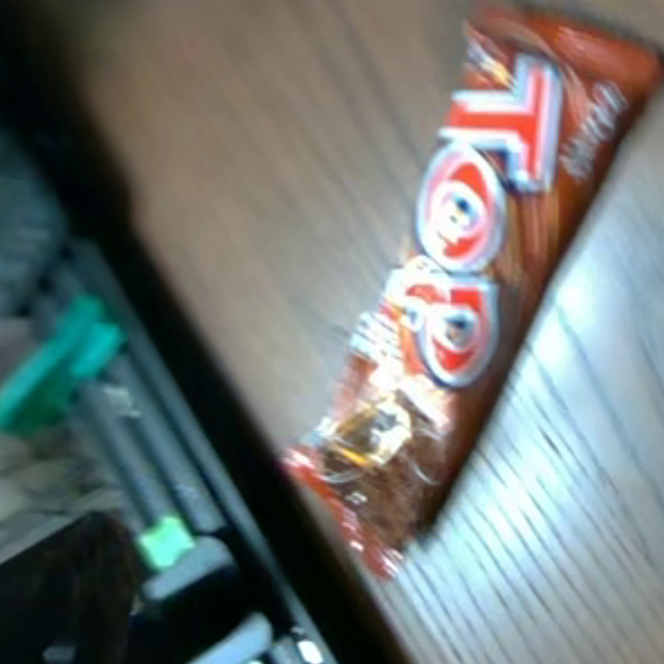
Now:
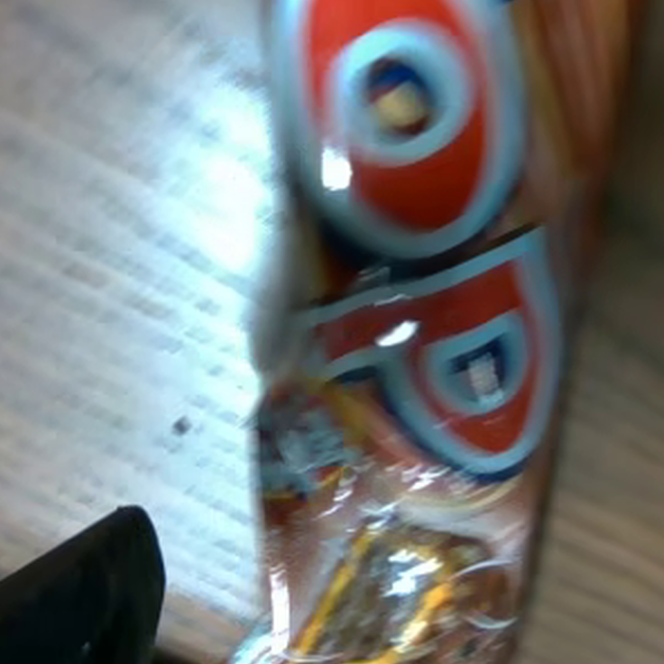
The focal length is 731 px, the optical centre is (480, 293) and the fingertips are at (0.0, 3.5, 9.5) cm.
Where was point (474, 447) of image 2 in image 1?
[440, 366]
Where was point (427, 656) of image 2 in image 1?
[385, 471]
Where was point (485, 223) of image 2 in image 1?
[475, 269]
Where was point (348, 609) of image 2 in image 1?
[363, 426]
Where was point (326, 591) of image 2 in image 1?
[358, 410]
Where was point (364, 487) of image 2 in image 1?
[393, 369]
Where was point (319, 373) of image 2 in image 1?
[394, 301]
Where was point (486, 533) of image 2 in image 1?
[434, 417]
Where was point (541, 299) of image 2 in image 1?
[490, 314]
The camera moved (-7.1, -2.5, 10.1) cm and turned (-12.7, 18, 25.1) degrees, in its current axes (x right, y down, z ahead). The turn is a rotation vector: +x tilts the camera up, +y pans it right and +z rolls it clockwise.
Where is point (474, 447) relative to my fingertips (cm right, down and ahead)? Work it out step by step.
In image 1: (440, 366)
Lens distortion: small
Corrected for the turn = (440, 366) rotated by (12.7, -18, -25.1) degrees = (206, 270)
Parallax in x = 206 - 474 = -268 px
Pixels from centre = 206 - 480 = -274 px
Depth = (focal length · move right - pixels from centre · move ahead) / parallax = (731 · (-7.1) - (-274) · 10.1) / (-268) = (-5190.1 - (-2767.4)) / (-268) = -2422.7 / (-268) = 9.0 cm
Right of the camera = (x - centre x) · depth / focal length = (474 - 480) · 9.0 / 731 = -0.1 cm
Down from the camera = (y - centre y) · depth / focal length = (447 - 293) · 9.0 / 731 = 1.9 cm
From the fingertips = (right, down, depth) - fingertips = (-0.1, 1.9, 9.0) - (0.0, 3.5, 9.5) = (-0.1, -1.6, -0.5) cm
Would the fingertips close on that exact spot? maybe
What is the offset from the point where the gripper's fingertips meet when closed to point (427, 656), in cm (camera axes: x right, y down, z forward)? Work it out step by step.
In image 1: (385, 471)
Lens distortion: small
Corrected for the turn = (385, 471) rotated by (12.7, -18, -25.1) degrees = (204, 392)
Parallax in y = 392 - 656 = -264 px
Pixels from centre = 392 - 293 = 99 px
Depth = (focal length · move down - pixels from centre · move ahead) / parallax = (731 · (-2.5) - 99 · 10.1) / (-264) = (-1827.5 - 999.9) / (-264) = -2827.4 / (-264) = 10.7 cm
Right of the camera = (x - centre x) · depth / focal length = (427 - 480) · 10.7 / 731 = -0.8 cm
Down from the camera = (y - centre y) · depth / focal length = (656 - 293) · 10.7 / 731 = 5.3 cm
From the fingertips = (right, down, depth) - fingertips = (-0.8, 5.3, 10.7) - (0.0, 3.5, 9.5) = (-0.8, 1.8, 1.2) cm
Would the fingertips close on that exact spot? no
